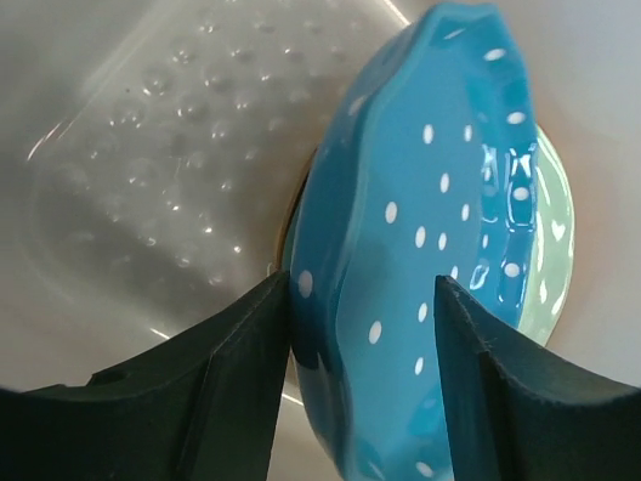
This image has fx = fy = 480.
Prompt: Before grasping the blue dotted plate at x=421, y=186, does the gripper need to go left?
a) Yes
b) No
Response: b)

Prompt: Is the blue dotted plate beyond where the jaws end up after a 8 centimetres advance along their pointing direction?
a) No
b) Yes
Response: a)

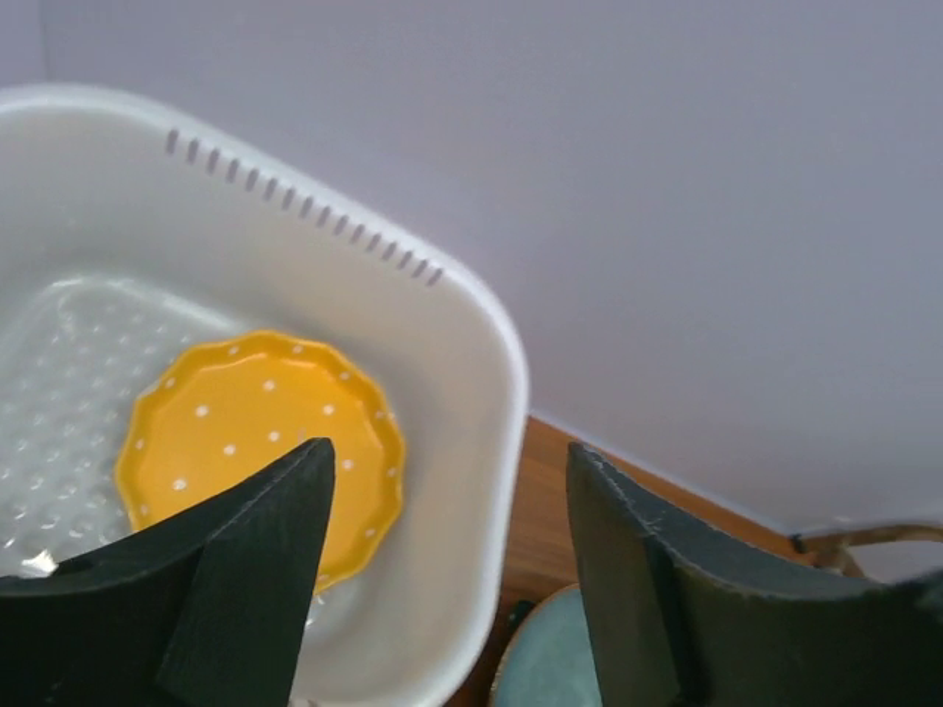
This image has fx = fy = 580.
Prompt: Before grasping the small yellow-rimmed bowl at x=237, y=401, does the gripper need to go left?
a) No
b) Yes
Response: b)

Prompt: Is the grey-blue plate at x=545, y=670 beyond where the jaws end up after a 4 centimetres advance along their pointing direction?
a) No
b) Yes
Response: a)

